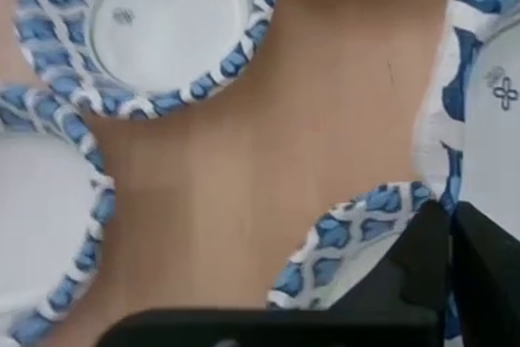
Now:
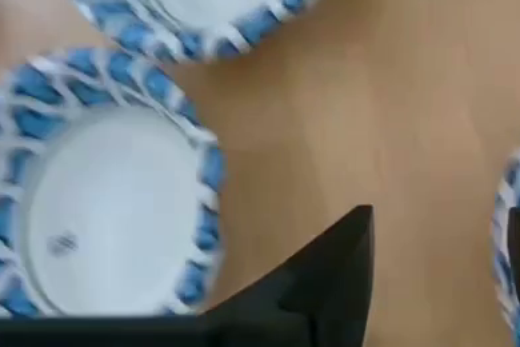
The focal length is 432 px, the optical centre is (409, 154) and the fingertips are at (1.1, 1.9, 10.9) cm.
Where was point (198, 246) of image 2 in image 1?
[76, 266]
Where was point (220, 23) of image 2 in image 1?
[141, 91]
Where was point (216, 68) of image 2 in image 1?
[127, 126]
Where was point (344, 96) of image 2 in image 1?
[228, 167]
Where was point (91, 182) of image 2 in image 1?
out of view
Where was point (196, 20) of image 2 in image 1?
[125, 78]
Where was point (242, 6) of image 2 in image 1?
[164, 74]
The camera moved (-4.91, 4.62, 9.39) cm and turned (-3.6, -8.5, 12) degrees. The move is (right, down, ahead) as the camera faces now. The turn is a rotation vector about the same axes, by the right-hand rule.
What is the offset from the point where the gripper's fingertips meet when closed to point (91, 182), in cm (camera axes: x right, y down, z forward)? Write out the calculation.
In image 1: out of view, so can't triangulate
Estimated depth ≈ 26.5 cm
Right of the camera ≈ -19.8 cm
Down from the camera ≈ 1.7 cm
Offset = (right, down, depth) − fingertips = (-19.8, 1.7, 26.5) − (1.1, 1.9, 10.9) = (-20.9, -0.2, 15.6) cm
Between the fingers? no
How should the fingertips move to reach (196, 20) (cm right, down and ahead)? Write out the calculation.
In image 1: (125, 78)
Lens distortion: small
Without the rotation = (125, 78) rotated by (3.6, 8.5, -12) degrees = (196, 107)
Parallax in y = 107 − 20 = 87 px
Pixels from centre = 107 − 154 = -47 px
Depth = (focal length × move down − pixels from centre × move ahead) / parallax = (432 × 4.62 − (-47) × 9.39) / 87 = (1995.84 − (-441.33)) / 87 = 2437.17 / 87 = 28.0 cm
Right of the camera = (x − centre x) × depth / focal length = (196 − 409) × 28.0 / 432 = -13.8 cm
Down from the camera = (y − centre y) × depth / focal length = (20 − 154) × 28.0 / 432 = -8.7 cm
Offset = (right, down, depth) − fingertips = (-13.8, -8.7, 28.0) − (1.1, 1.9, 10.9) = (-14.9, -10.6, 17.1) cm
Between the fingers? no
